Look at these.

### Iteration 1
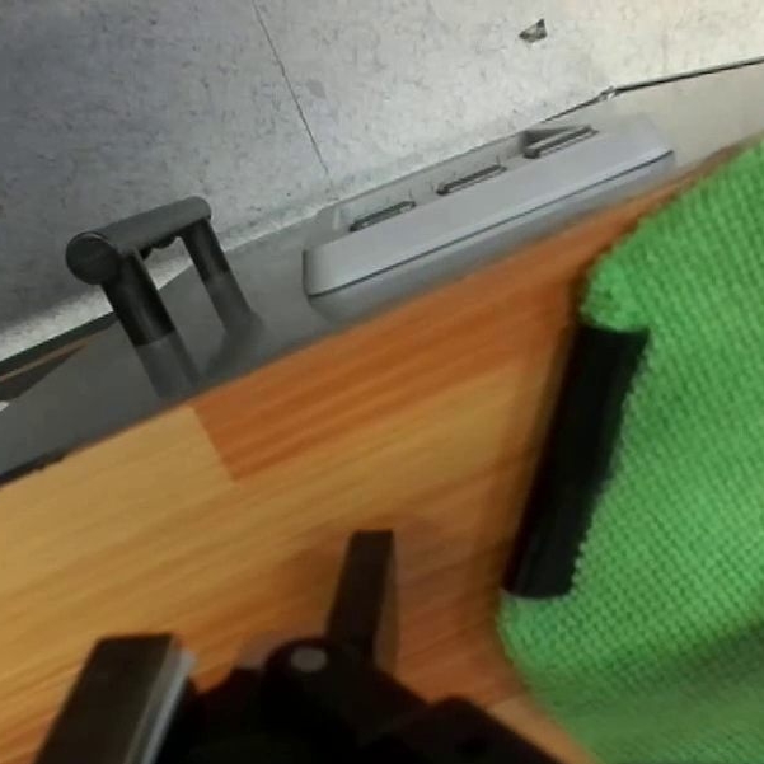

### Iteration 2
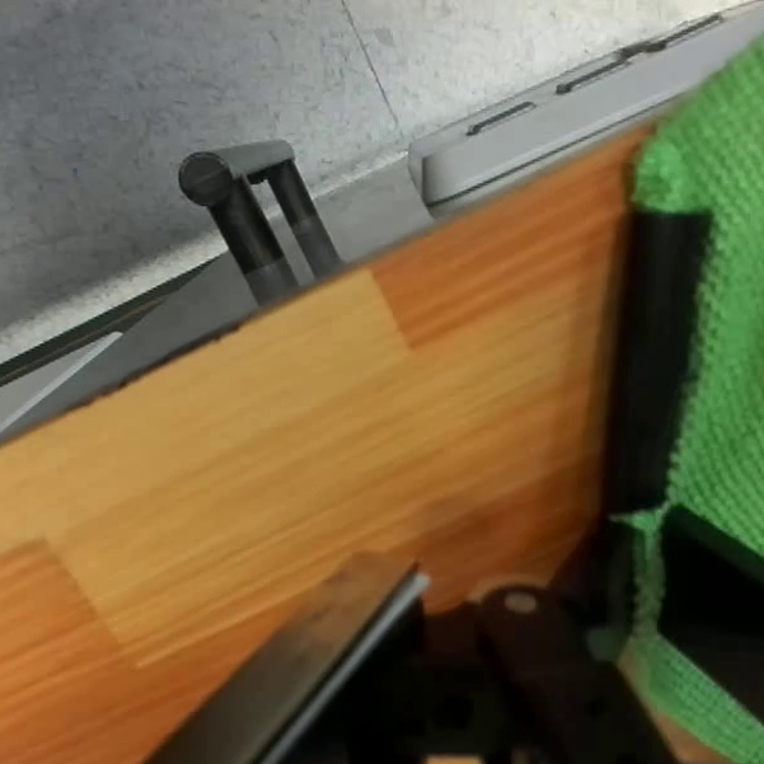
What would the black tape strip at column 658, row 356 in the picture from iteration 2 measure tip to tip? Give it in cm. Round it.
5 centimetres
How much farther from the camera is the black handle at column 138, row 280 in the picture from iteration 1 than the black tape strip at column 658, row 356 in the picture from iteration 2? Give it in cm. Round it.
16 centimetres
